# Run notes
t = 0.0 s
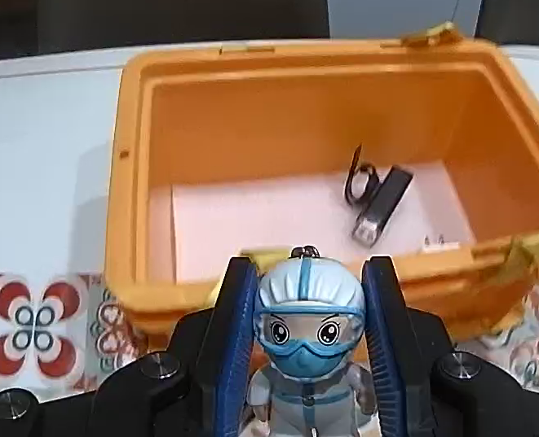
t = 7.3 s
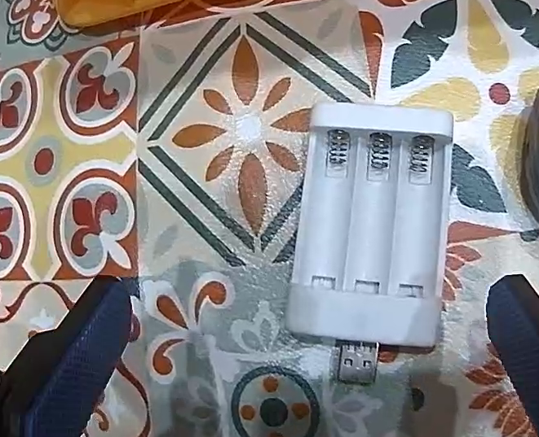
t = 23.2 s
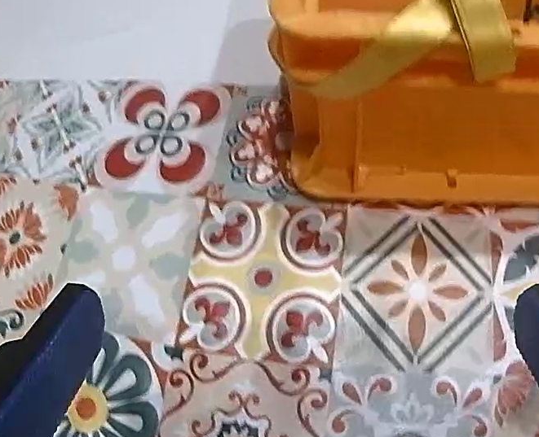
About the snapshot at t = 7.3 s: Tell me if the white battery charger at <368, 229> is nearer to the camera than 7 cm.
No.
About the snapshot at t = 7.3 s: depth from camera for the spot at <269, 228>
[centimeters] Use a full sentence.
The image puts the spot at <269, 228> at a depth of 17.2 cm.
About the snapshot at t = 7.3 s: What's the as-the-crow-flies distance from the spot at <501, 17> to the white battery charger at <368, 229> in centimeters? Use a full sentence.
The direct distance between the spot at <501, 17> and the white battery charger at <368, 229> works out to 9.7 cm.
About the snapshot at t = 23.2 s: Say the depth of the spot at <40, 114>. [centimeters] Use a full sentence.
Measured from the camera, the spot at <40, 114> is 38.5 cm away.
